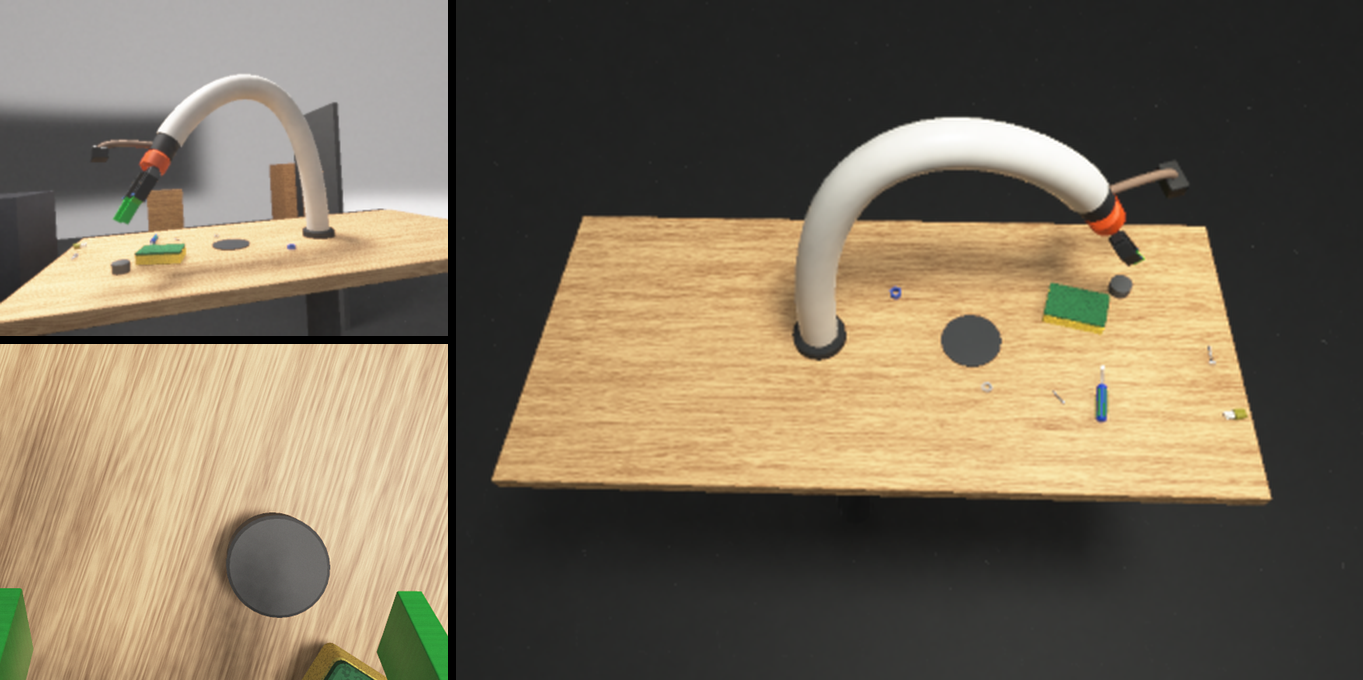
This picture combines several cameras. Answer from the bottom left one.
what sideways move puts the gripper in line with the cylinder?
I'd say 3.4 centimetres right.

How much reach is still needed along the approach axis to get level with the cylinder?
Roughly 6.9 centimetres ahead of the tips.

